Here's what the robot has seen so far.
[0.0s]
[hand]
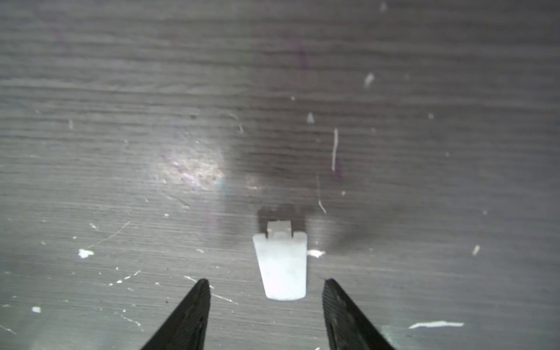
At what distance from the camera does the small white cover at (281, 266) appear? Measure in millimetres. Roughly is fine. 106
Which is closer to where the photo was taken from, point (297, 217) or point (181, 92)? point (181, 92)
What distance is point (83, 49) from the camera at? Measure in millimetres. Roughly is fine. 65
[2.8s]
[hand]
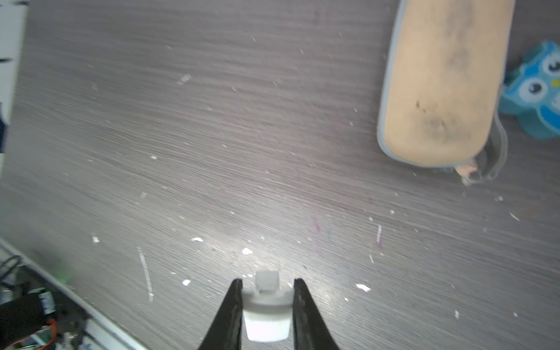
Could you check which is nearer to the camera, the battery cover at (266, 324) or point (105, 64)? battery cover at (266, 324)
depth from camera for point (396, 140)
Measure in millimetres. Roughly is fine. 169
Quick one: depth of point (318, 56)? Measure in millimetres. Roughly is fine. 228
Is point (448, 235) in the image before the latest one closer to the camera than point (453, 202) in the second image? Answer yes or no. yes
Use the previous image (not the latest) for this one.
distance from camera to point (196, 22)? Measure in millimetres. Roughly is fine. 60
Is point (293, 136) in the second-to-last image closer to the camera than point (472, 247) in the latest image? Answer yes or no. yes
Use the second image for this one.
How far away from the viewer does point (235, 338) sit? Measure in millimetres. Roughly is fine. 72
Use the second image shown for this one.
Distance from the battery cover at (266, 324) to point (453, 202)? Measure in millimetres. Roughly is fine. 210
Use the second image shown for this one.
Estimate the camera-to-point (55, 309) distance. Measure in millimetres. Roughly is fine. 343
